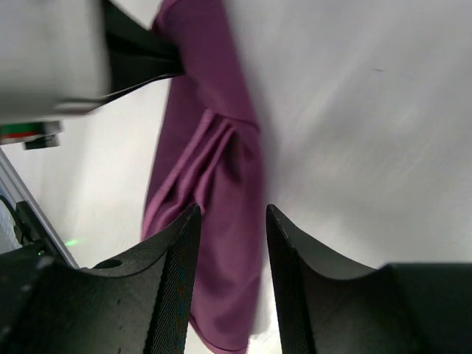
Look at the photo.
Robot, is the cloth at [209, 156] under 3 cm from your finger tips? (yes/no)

no

